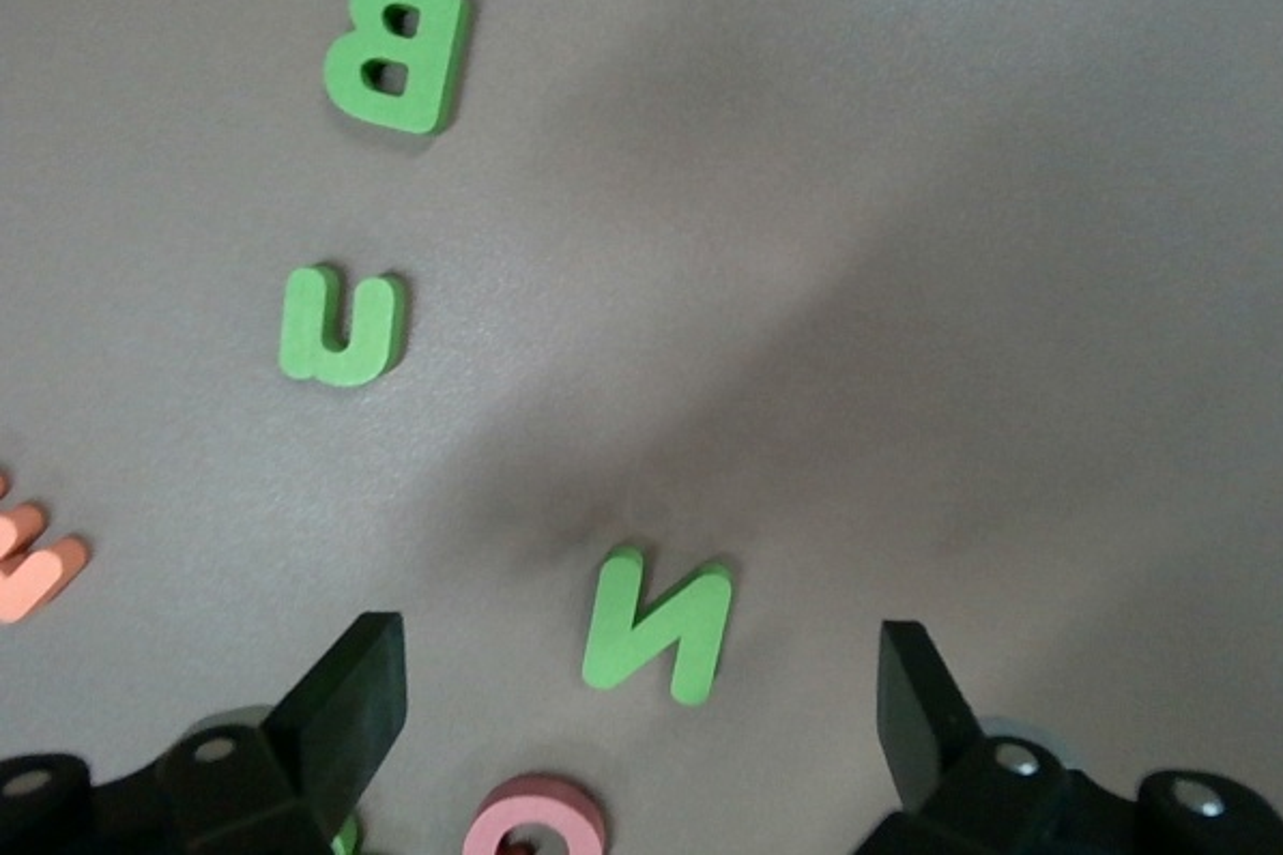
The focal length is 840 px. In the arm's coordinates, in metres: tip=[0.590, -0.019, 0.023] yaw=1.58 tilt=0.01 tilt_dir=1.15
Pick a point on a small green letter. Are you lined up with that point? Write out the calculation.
Small green letter: at (312, 349)
Where the gripper would land: (647, 614)
Error right in the picture ~ -0.070 m
Error up in the picture ~ 0.062 m
Picture right, in the arm's axes = (cos(yaw), sin(yaw)) = (cos(1.58), sin(1.58)) = (-0.009, 1.000)
Picture up, in the arm's axes = (-sin(yaw), cos(yaw)) = (-1.000, -0.009)
Move = error right * picture right + error up * picture up = -0.070 * (-0.009, 1.000) + 0.062 * (-1.000, -0.009) = (-0.061, -0.071) m
Target = tip + move = (0.590, -0.019) + (-0.061, -0.071) = (0.529, -0.090) m
Distance to move = sqrt((-0.061)**2 + (-0.071)**2) = 0.094 m
Lined up (within 0.02 m)? 0.094 >= 0.02, so no
